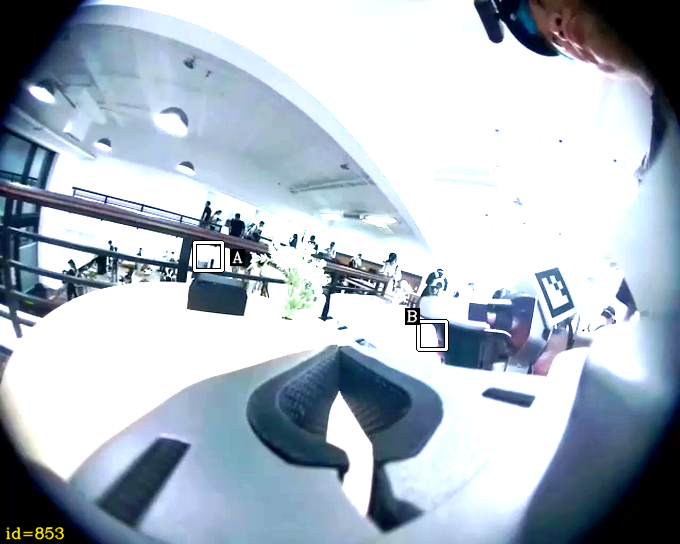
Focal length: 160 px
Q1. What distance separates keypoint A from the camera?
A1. 3.72 m

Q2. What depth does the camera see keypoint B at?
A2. 1.00 m

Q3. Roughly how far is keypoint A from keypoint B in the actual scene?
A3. 5.15 m

